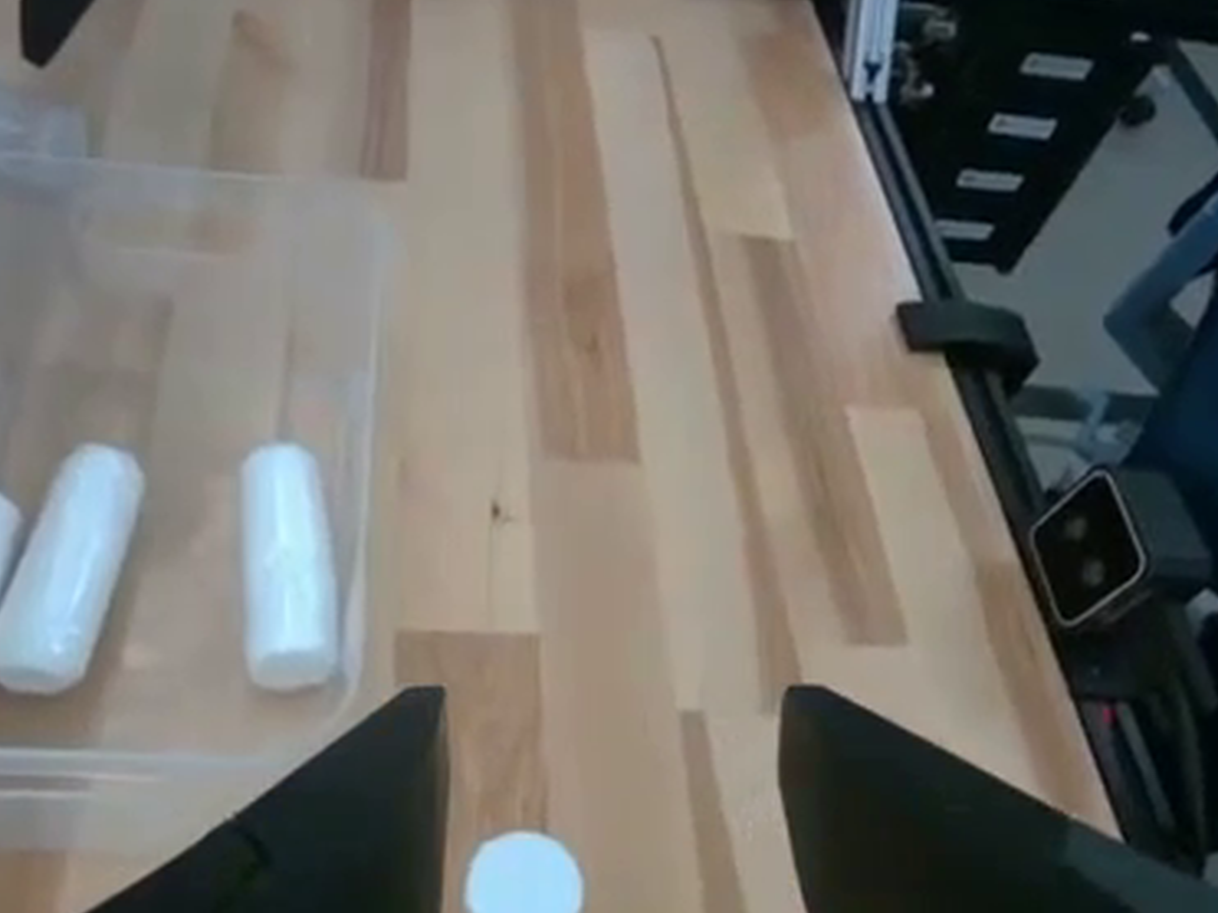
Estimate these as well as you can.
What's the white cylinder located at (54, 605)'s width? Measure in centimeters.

2.7 centimeters.

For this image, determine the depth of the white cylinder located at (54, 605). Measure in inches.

11.9 inches.

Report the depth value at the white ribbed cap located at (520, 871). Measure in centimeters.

24.7 centimeters.

